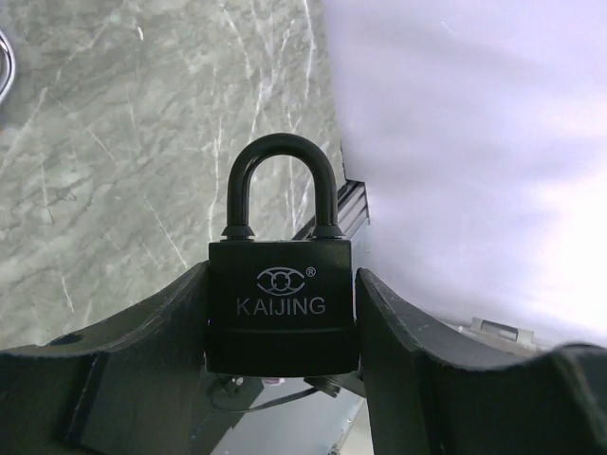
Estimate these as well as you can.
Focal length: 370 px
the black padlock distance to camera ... 12.7 centimetres
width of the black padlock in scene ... 5.0 centimetres
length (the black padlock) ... 8.7 centimetres
